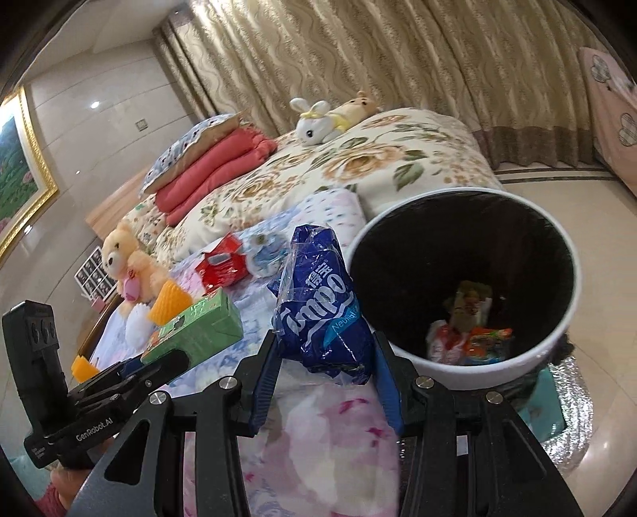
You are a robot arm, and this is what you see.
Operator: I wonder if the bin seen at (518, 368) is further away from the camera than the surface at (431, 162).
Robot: no
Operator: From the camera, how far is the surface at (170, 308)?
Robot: 33.0 cm
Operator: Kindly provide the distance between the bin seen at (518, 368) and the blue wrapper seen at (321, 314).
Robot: 11.4 cm
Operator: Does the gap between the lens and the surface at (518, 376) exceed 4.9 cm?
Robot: yes
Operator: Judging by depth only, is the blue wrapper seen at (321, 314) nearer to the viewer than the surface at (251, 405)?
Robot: no
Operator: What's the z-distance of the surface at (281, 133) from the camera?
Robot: 145.2 cm
